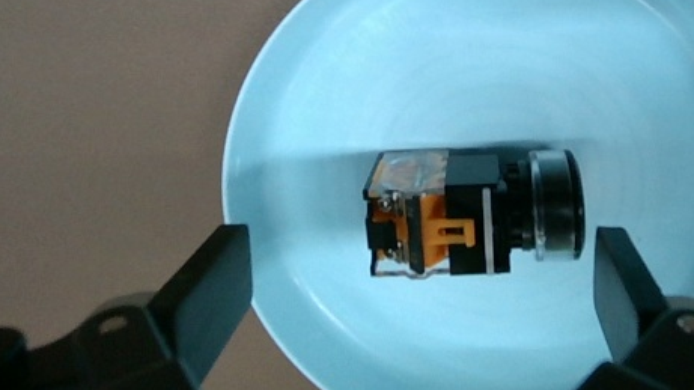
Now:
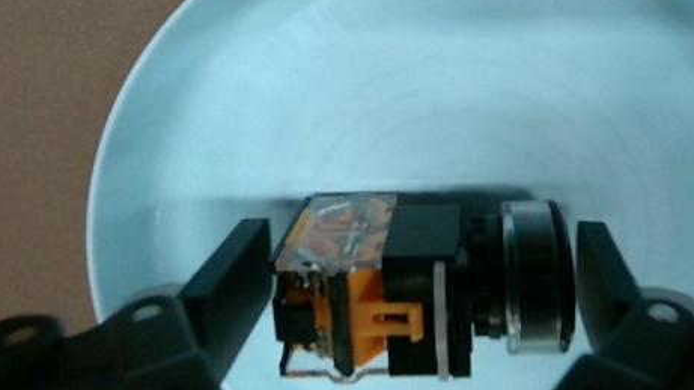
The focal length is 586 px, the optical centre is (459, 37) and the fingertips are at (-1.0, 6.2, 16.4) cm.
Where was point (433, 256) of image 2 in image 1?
[481, 184]
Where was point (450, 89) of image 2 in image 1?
[488, 68]
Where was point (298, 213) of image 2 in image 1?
[376, 162]
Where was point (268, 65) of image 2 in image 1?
[350, 53]
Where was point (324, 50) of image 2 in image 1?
[392, 41]
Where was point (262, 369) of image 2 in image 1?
[358, 271]
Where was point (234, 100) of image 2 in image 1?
[324, 80]
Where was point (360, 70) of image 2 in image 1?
[419, 55]
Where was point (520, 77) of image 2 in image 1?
[540, 58]
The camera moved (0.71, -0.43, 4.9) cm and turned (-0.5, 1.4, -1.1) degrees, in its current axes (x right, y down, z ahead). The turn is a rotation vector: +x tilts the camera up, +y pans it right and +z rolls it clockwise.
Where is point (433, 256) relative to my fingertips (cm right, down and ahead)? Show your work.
Match in image 1: (481, 184)
Lens distortion: small
Corrected for the turn = (481, 184) rotated by (0.5, -1.4, 1.1) degrees = (464, 179)
Parallax in y = 179 - 256 = -77 px
Pixels from centre = 179 - 37 = 142 px
Depth = (focal length × move down - pixels from centre × move ahead) / parallax = (586 × (-0.43) - 142 × 4.9) / (-77) = (-251.98 - 695.8) / (-77) = -947.78 / (-77) = 12.3 cm
Right of the camera = (x - centre x) × depth / focal length = (433 - 459) × 12.3 / 586 = -0.5 cm
Down from the camera = (y - centre y) × depth / focal length = (256 - 37) × 12.3 / 586 = 4.6 cm
Offset = (right, down, depth) - fingertips = (-0.5, 4.6, 12.3) - (-1.0, 6.2, 16.4) = (0.5, -1.6, -4.1) cm
Is that point where the fingertips would close? no
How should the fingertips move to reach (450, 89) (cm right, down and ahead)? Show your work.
Match in image 1: (488, 68)
Lens distortion: small
Corrected for the turn = (488, 68) rotated by (0.5, -1.4, 1.1) degrees = (473, 63)
Parallax in y = 63 - 89 = -26 px
Pixels from centre = 63 - 37 = 26 px
Depth = (focal length × move down - pixels from centre × move ahead) / parallax = (586 × (-0.43) - 26 × 4.9) / (-26) = (-251.98 - 127.4) / (-26) = -379.38 / (-26) = 14.6 cm
Right of the camera = (x - centre x) × depth / focal length = (450 - 459) × 14.6 / 586 = -0.2 cm
Down from the camera = (y - centre y) × depth / focal length = (89 - 37) × 14.6 / 586 = 1.3 cm
Offset = (right, down, depth) - fingertips = (-0.2, 1.3, 14.6) - (-1.0, 6.2, 16.4) = (0.8, -4.9, -1.8) cm
Is that point where the fingertips would close? no
